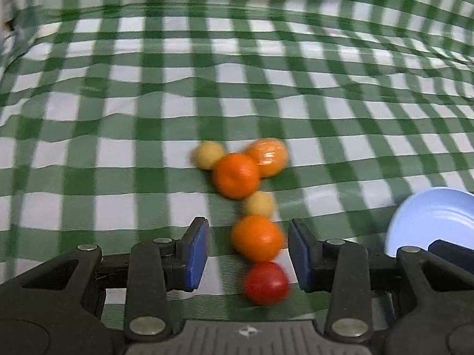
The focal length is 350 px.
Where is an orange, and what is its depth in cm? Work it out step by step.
Location: (255, 237)
Opposite edges: (236, 222), (277, 253)
Apparent size = √((277 - 236)² + (253 - 222)²) = 51 px
True size ≈ 3.8 cm
Distance from the camera = focal length × true size / apparent size = 350 × 3.8 / 51 = 26.1 cm
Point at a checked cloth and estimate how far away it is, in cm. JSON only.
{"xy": [366, 2], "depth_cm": 52.7}
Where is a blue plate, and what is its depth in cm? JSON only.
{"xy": [456, 217], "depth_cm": 31.2}
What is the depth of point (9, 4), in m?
0.325
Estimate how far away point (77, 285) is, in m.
0.069
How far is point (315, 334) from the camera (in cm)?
5.8
